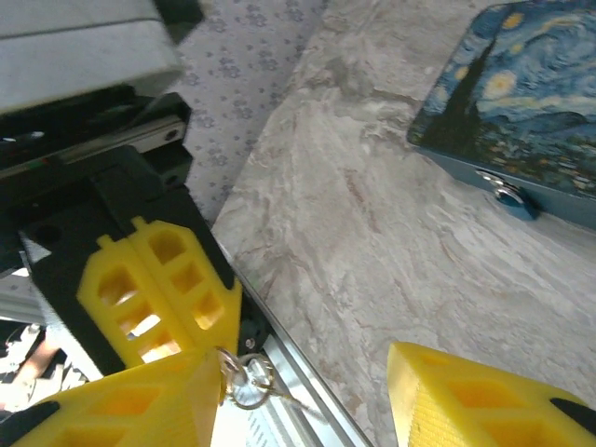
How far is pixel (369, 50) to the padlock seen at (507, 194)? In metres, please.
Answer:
roughly 0.367 meters
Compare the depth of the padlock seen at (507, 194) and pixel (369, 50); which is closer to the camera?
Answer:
The padlock seen at (507, 194), I think.
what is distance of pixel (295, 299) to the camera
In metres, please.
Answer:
Somewhere near 0.471 meters.
